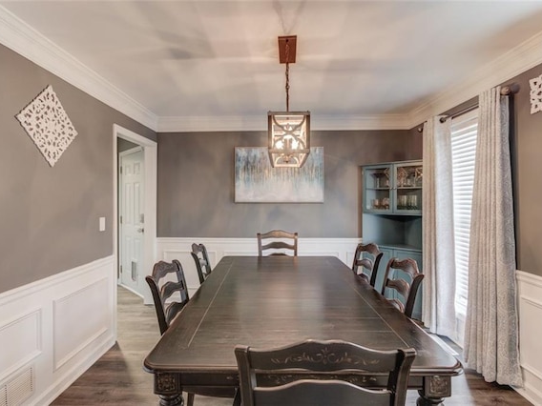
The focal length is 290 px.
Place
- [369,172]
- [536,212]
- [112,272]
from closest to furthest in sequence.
[536,212]
[112,272]
[369,172]

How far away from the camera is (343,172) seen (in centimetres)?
408

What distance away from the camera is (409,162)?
3575 mm

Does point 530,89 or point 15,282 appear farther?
point 530,89

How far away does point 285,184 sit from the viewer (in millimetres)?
4024

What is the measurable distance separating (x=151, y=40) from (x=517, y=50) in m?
2.71

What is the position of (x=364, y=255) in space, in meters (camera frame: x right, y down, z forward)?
(1.25, 0.71, 3.90)

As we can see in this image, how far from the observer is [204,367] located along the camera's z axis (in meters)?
1.08

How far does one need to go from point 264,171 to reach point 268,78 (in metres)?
1.49

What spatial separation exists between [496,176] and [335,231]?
2039mm

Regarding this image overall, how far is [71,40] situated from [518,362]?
4032 mm

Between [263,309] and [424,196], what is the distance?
8.26 ft

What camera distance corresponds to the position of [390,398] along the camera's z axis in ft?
2.84

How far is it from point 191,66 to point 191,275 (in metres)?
2.74

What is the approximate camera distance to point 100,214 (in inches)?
107

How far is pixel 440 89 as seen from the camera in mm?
3079

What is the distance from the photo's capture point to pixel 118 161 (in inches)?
185

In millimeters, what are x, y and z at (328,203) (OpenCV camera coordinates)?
(797, 7, 4058)

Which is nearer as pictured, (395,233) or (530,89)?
(530,89)

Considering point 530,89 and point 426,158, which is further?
point 426,158

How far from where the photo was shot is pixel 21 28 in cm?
179

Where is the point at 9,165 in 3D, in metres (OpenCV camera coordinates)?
(-1.63, -0.23, 1.76)

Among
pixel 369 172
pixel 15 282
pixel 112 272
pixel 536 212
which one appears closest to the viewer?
pixel 15 282
